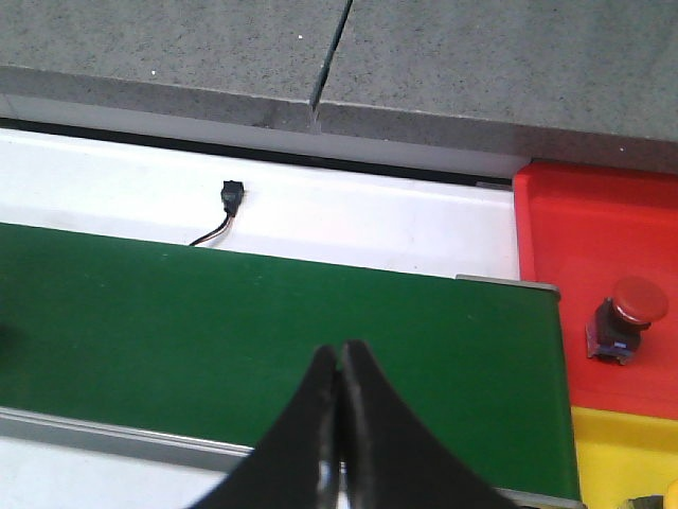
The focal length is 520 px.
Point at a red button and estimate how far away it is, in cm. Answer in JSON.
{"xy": [641, 301], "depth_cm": 38.3}
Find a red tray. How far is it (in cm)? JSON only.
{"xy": [596, 227], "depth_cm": 51.8}
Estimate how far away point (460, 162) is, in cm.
54.5
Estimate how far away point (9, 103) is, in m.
0.610
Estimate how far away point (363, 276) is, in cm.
40.9
